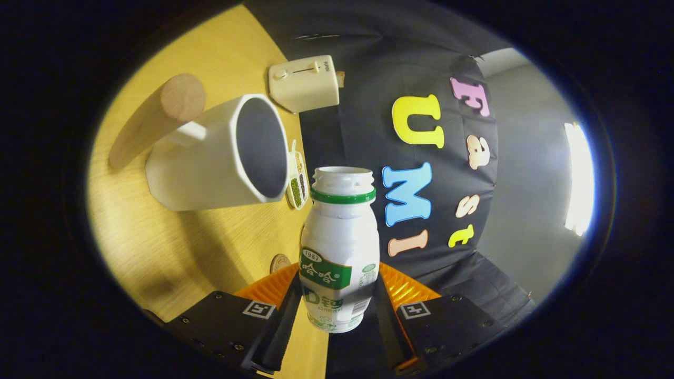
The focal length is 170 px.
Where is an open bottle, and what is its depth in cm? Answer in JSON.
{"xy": [339, 247], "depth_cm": 9.2}
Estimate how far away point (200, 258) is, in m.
0.129
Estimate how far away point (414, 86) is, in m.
0.698
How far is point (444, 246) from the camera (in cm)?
100.6
